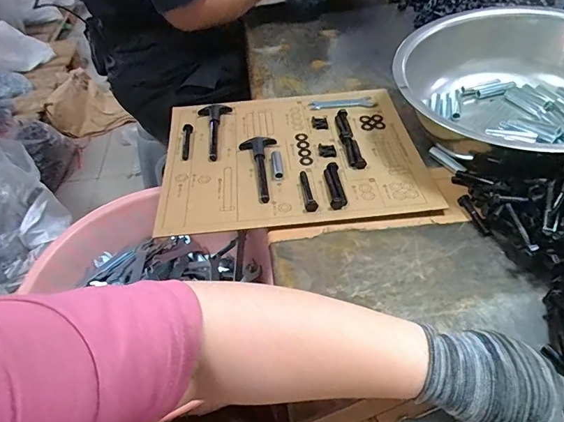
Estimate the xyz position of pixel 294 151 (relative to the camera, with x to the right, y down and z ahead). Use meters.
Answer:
(0.019, -0.094, 0.622)

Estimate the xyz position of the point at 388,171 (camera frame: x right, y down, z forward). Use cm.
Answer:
(15.4, -5.8, 57.8)

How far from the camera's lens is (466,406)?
28.3 cm

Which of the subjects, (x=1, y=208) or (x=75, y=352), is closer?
(x=75, y=352)

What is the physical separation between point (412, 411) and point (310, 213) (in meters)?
0.256

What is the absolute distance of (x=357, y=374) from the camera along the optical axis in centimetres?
27.2

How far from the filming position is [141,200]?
68.6 cm

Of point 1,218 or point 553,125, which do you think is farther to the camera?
point 1,218

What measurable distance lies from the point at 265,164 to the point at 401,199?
0.652 feet

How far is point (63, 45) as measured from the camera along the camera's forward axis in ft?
7.334

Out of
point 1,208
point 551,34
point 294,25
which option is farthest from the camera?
point 1,208

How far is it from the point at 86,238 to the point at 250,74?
441 mm

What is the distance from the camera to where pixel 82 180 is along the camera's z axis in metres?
1.749

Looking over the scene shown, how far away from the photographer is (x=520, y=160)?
522mm

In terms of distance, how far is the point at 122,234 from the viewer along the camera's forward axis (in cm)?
69.7

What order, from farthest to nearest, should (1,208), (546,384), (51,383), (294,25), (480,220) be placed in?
(1,208) > (294,25) > (480,220) > (546,384) > (51,383)

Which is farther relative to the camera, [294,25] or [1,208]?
[1,208]

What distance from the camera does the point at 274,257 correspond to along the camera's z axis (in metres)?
0.488

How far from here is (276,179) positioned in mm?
571

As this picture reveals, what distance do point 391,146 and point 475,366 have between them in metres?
0.399

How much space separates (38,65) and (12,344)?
2.352 metres

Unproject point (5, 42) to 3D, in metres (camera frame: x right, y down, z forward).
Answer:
(-1.339, -0.820, 1.938)

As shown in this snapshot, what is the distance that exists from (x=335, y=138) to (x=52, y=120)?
1.747m
